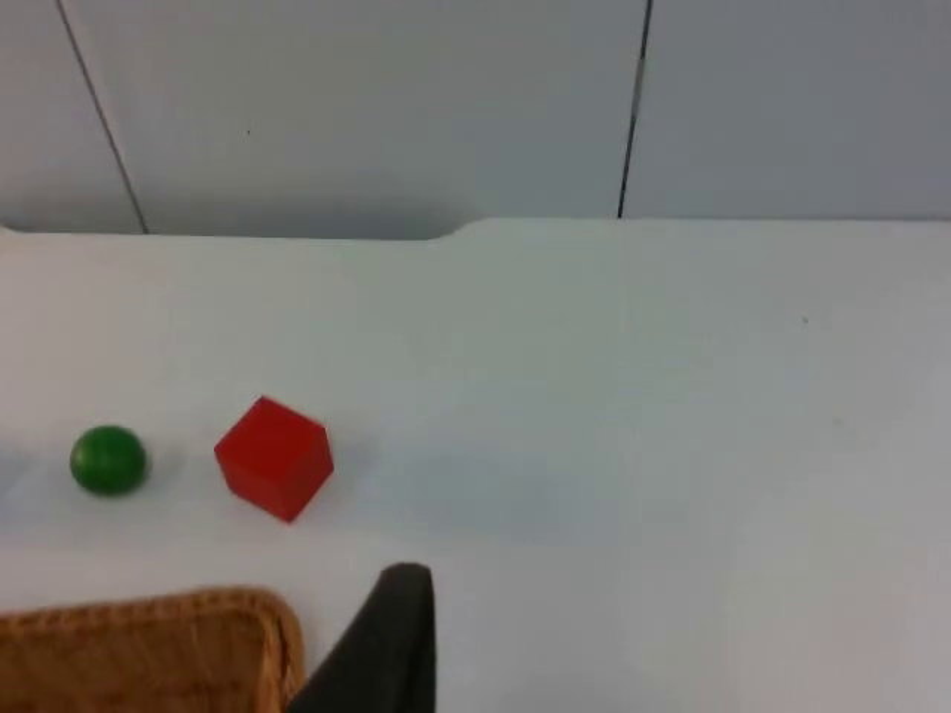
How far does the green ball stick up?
I'd say 3.9 centimeters.

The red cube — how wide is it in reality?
Close to 6.4 centimeters.

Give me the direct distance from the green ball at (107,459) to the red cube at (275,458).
approx 10.5 centimeters

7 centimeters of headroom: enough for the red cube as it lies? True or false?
True

